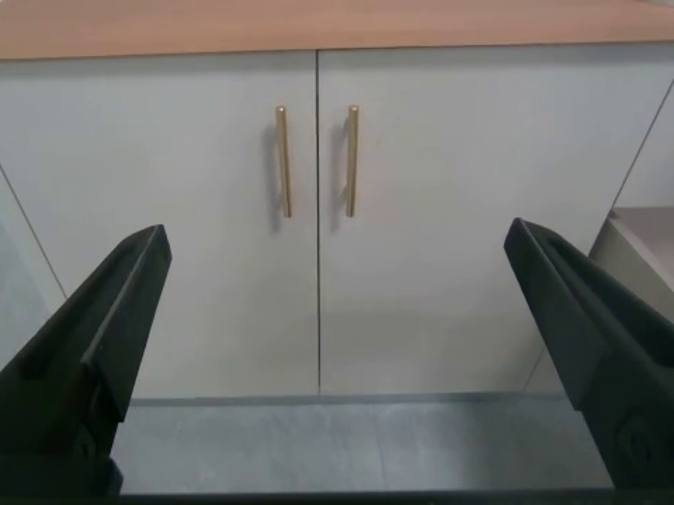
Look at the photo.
what is distance of the cupboard doors at 139,211 to the camera
Tell me briefly. Looking through the camera, the cupboard doors at 139,211 is about 554 millimeters away.
Could you estimate how much farther point 301,251 is from the camera than point 655,438? Tell me briefly. Point 301,251 is farther from the camera than point 655,438 by 543 millimeters.
between point 659,42 and point 424,481 which is further from camera
Tell me briefly. Ranking point 659,42 and point 424,481 by depth, the farther comes out as point 424,481.
